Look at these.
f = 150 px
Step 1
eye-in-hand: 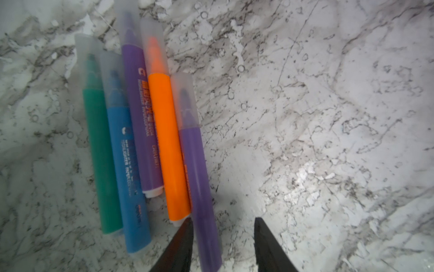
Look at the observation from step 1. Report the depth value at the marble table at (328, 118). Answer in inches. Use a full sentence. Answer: The depth at the marble table at (328, 118) is 4.4 in.
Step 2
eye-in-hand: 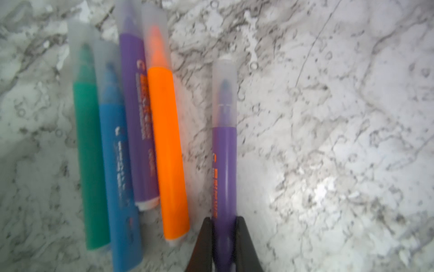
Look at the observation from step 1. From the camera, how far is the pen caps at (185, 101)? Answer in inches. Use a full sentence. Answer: Relative to the camera, the pen caps at (185, 101) sit at a depth of 4.4 in.
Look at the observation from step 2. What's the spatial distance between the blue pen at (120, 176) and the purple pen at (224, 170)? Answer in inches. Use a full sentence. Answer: Going straight from the blue pen at (120, 176) to the purple pen at (224, 170) covers 2.5 in.
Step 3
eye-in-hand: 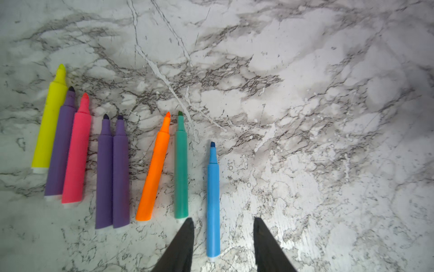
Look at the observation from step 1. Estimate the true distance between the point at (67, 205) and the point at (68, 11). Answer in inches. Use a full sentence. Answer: A straight line from the point at (67, 205) to the point at (68, 11) would be 5.5 in long.
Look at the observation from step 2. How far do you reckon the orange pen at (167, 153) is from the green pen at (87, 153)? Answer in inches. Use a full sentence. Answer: The distance of the orange pen at (167, 153) from the green pen at (87, 153) is about 1.9 in.
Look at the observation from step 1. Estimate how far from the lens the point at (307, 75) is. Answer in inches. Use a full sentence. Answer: The photo places the point at (307, 75) at a depth of 4.4 in.
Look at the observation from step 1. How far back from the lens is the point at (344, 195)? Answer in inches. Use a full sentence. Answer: Relative to the camera, the point at (344, 195) sits at a depth of 4.4 in.
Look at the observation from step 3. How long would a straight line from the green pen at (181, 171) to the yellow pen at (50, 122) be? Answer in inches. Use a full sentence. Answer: The green pen at (181, 171) and the yellow pen at (50, 122) are 6.1 in apart.
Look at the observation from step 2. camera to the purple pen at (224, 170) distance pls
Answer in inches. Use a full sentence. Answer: The range from the camera to the purple pen at (224, 170) is 3.3 in.
